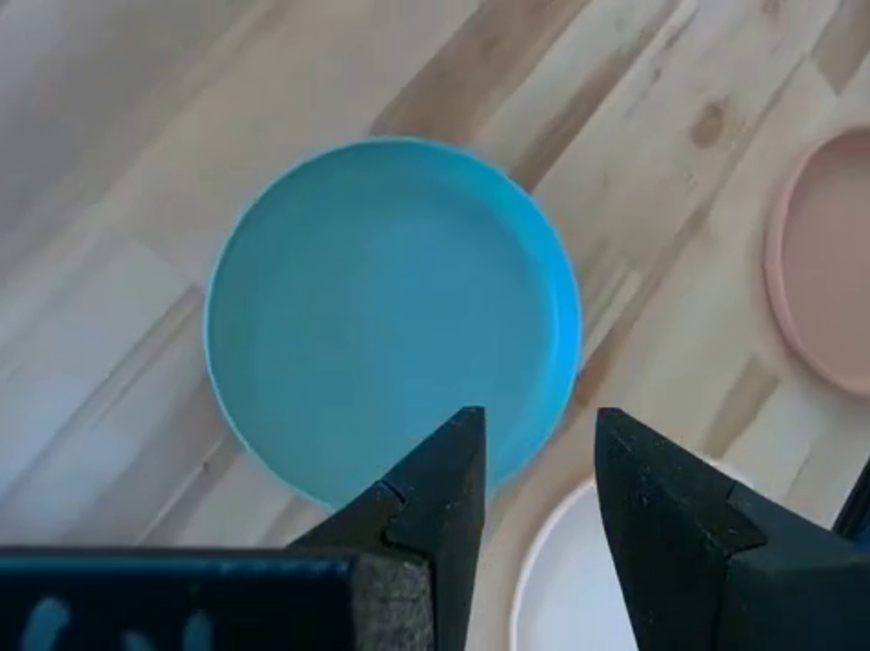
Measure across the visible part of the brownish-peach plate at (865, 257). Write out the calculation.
True span ≈ 18.7 cm
Opposite edges: (868, 128), (868, 395)
Span in pixels = 395 - 128 = 267 px
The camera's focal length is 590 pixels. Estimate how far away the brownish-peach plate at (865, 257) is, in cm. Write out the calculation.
Distance from the camera = focal length * true span / span in pixels = 590 * 18.7 / 267 = 41.3 cm
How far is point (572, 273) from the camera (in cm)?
32.1
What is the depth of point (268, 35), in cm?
28.7
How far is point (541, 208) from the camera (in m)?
0.34
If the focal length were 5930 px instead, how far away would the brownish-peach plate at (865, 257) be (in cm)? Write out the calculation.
Distance from the camera = focal length * true span / span in pixels = 5930 * 18.7 / 267 = 415.3 cm
